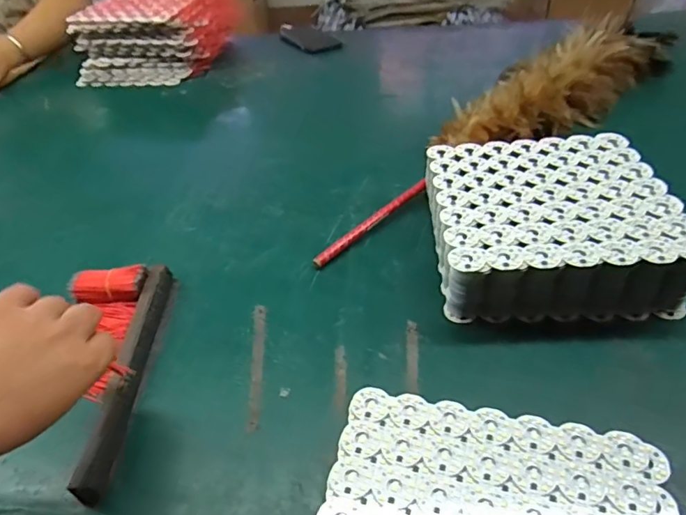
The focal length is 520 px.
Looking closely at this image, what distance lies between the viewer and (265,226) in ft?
2.025

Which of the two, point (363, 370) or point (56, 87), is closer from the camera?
point (363, 370)

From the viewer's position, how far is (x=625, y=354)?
43.6 cm

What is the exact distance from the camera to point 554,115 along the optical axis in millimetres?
706

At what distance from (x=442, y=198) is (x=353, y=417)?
0.228 metres

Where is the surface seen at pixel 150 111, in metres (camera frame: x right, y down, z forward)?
(-0.363, -0.274, 0.983)

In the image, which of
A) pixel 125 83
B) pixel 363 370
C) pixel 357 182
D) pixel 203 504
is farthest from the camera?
pixel 125 83

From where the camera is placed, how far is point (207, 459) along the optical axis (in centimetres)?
39.3

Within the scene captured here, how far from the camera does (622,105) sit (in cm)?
86.8

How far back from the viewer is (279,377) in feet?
1.465

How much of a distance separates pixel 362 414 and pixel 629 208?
0.308 metres

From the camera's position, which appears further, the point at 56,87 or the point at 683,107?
the point at 56,87

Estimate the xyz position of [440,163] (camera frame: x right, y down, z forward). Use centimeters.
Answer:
(10.5, -10.2, 56.2)

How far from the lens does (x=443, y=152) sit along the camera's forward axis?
0.579 meters

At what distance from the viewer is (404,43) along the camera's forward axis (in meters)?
1.088

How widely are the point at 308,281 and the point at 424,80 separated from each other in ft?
1.789

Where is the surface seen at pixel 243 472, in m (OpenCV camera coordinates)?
(-0.074, 0.160, 0.383)

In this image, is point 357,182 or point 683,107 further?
point 683,107

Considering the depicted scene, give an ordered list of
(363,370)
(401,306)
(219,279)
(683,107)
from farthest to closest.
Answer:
(683,107) > (219,279) > (401,306) > (363,370)

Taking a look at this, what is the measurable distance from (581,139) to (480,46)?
542 mm

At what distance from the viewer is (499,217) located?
0.481m

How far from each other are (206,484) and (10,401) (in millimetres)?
146

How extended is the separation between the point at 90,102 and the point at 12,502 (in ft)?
2.782
